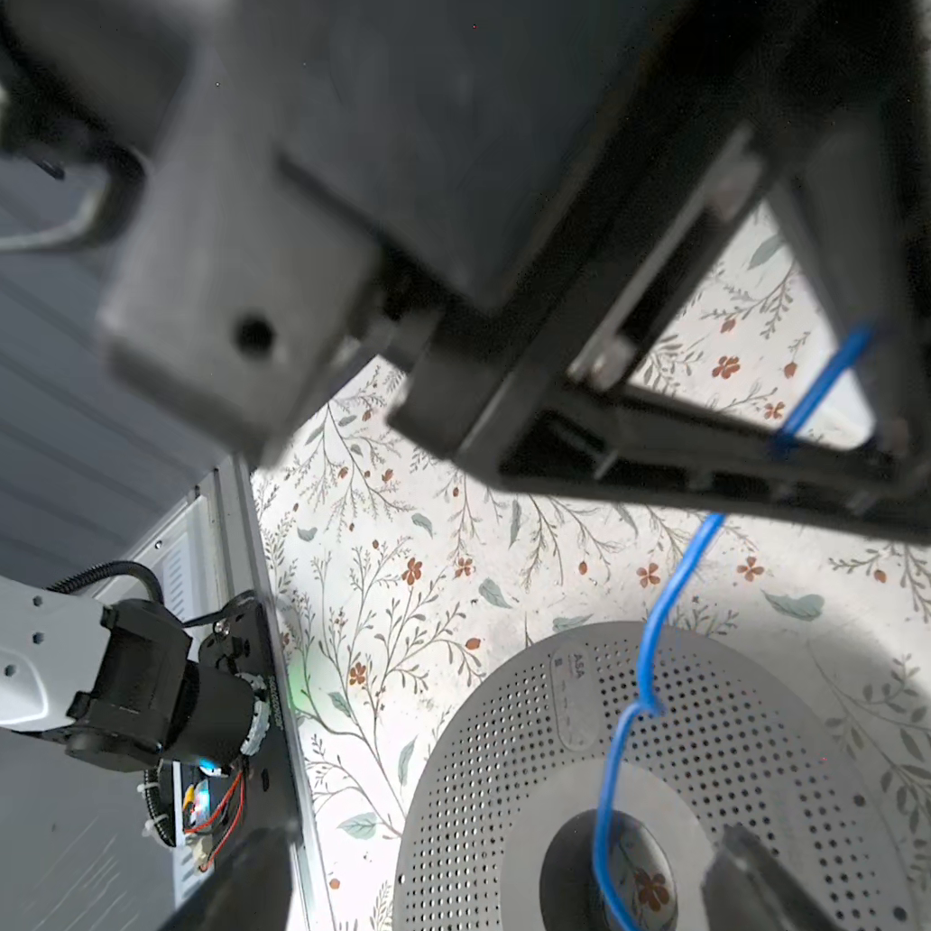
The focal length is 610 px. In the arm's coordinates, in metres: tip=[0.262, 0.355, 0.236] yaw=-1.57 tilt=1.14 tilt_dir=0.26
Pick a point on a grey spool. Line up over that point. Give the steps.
Grey spool: at (732, 760)
Where the gripper would land: (751, 921)
Offset right in the picture ~ 0.016 m (measured in the arm's xy plane; from this camera angle, the point appears left of the landing spot)
Offset up in the picture ~ 0.044 m
Picture right, in the arm's axes = (cos(yaw), sin(yaw)) = (cos(-1.57), sin(-1.57)) = (0.001, -1.000)
Picture up, in the arm's axes = (-sin(yaw), cos(yaw)) = (1.000, 0.001)
Move = offset right * picture right + offset up * picture up = 0.016 * (0.001, -1.000) + 0.044 * (1.000, 0.001) = (0.044, -0.016) m
Target = tip + move = (0.262, 0.355) + (0.044, -0.016) = (0.306, 0.339) m
Length of the move = sqrt(0.044**2 + (-0.016)**2) = 0.047 m
Lined up already (within 0.02 m)? 0.047 >= 0.02, so no
